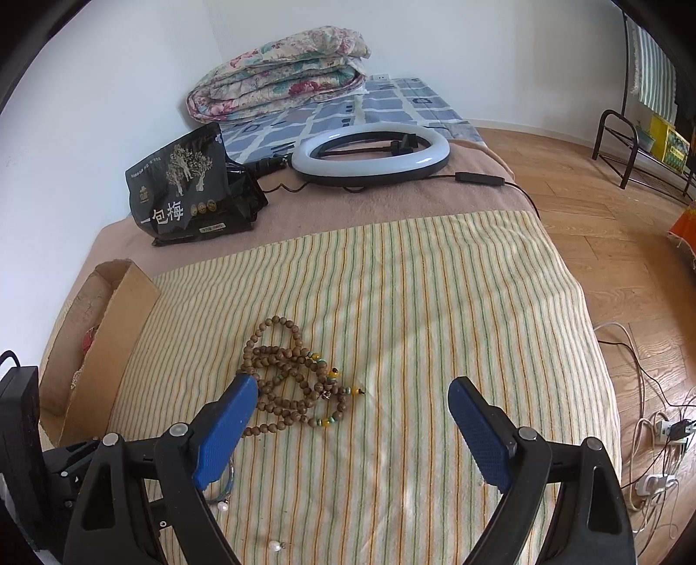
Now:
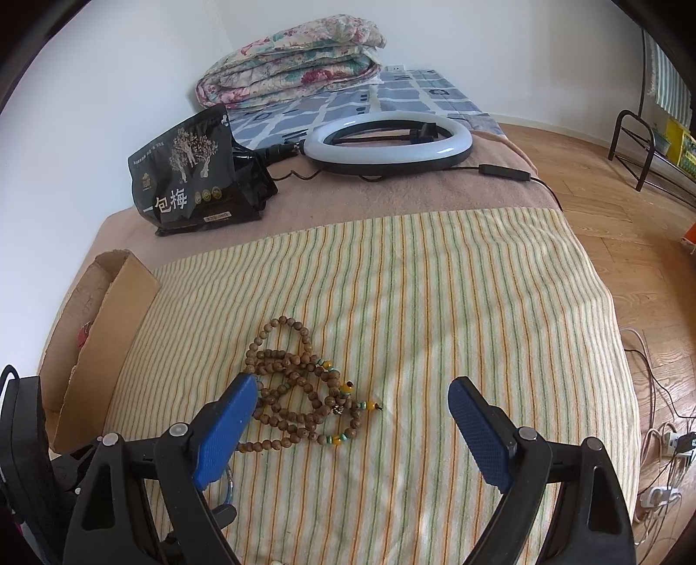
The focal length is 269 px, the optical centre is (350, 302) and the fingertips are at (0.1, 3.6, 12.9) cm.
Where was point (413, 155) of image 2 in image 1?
[394, 166]
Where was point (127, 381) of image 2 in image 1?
[130, 383]
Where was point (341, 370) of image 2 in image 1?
[328, 360]
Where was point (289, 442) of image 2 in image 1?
[283, 425]
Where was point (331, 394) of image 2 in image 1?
[319, 381]
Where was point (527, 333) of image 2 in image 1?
[496, 324]
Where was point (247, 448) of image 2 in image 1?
[246, 433]
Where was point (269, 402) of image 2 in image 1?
[265, 391]
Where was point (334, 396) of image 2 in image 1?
[322, 383]
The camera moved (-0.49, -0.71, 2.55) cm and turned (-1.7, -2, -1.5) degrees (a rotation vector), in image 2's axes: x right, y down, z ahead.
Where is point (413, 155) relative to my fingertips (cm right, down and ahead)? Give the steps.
Same point in image 1: (394, 166)
Lens distortion: too large to triangulate
Estimated depth ≈ 26.9 cm
Right of the camera ≈ 7.3 cm
Down from the camera ≈ -16.9 cm
Offset = (right, down, depth) - fingertips = (7.3, -16.9, 26.9) - (0.1, 3.6, 12.9) = (7.2, -20.5, 14.0) cm
If I closed now, would that point be between the fingertips? no
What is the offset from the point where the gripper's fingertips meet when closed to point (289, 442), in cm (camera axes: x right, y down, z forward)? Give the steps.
Same point in image 1: (283, 425)
Lens distortion: too large to triangulate
Estimated depth ≈ 14.2 cm
Right of the camera ≈ -3.7 cm
Down from the camera ≈ 8.4 cm
Offset = (right, down, depth) - fingertips = (-3.7, 8.4, 14.2) - (0.1, 3.6, 12.9) = (-3.8, 4.8, 1.3) cm
If I closed now, would that point be between the fingertips? no
